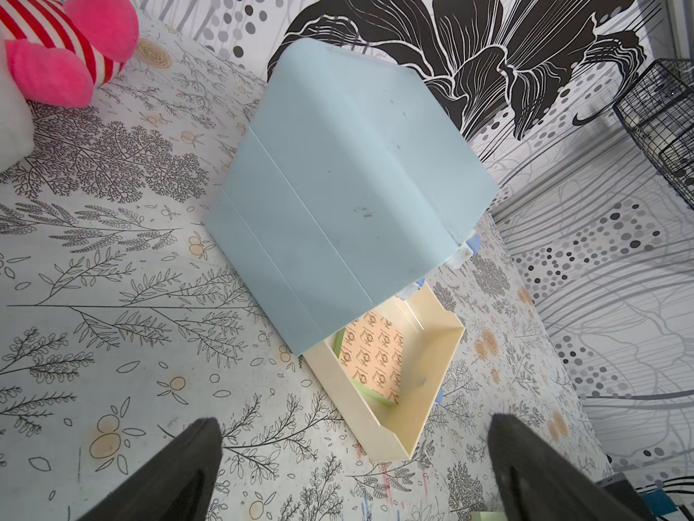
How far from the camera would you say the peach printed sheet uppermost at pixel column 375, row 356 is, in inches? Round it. Estimated at 11 in.
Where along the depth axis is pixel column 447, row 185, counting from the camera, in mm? Estimated at 180 mm.
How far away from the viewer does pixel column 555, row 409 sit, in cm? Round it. The camera is 51 cm from pixel column 555, row 409.
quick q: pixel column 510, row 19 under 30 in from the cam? yep
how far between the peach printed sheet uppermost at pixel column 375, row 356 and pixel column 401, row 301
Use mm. Close to 100 mm.
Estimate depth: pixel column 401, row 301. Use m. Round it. Depth: 0.37 m.
